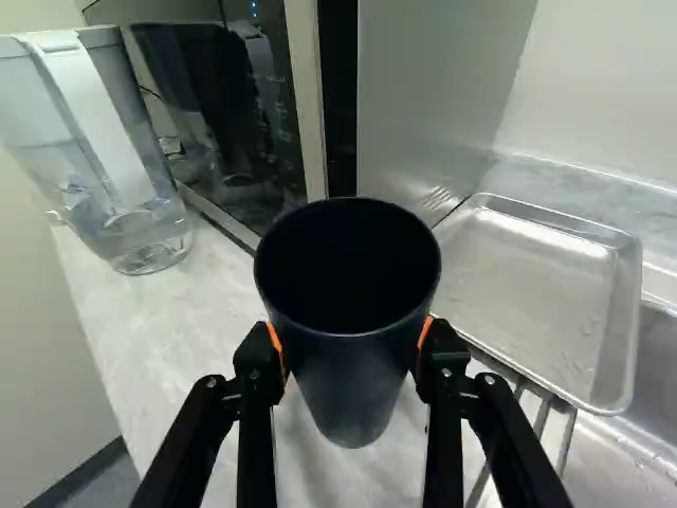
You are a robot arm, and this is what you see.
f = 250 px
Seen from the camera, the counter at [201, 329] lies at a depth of 26.9 cm.
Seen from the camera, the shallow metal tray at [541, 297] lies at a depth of 28.5 cm.
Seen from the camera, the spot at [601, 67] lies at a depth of 31.2 cm.
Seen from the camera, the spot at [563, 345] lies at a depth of 23.6 cm.
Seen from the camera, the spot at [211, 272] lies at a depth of 33.1 cm.
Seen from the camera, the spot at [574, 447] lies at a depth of 18.0 cm.
